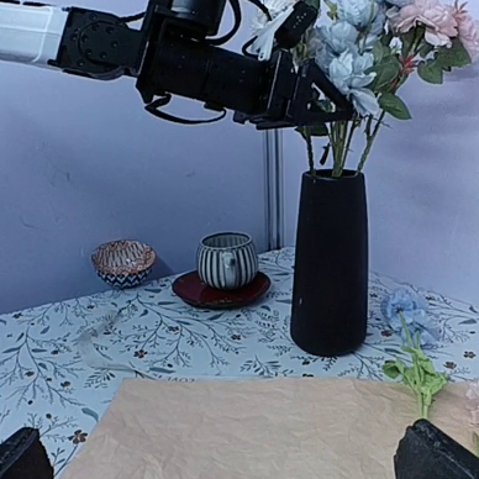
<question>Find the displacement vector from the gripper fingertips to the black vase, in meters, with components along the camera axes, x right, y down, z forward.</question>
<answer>(0.126, -0.012, 0.359)</answer>
